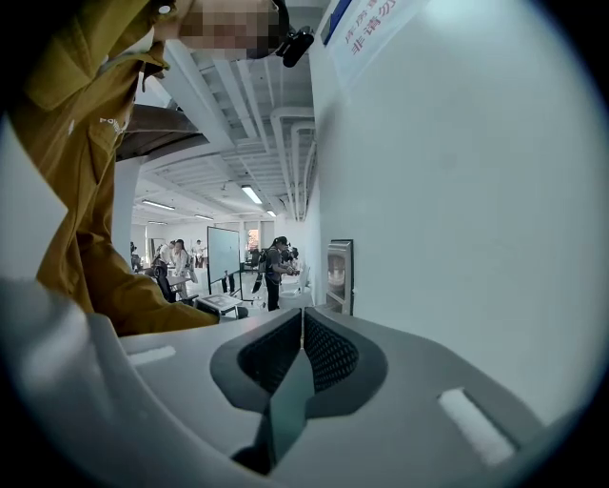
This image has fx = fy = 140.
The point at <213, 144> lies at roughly 1.23 m from the camera.
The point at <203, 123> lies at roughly 0.94 m from the camera.
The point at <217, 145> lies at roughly 1.26 m from the camera.
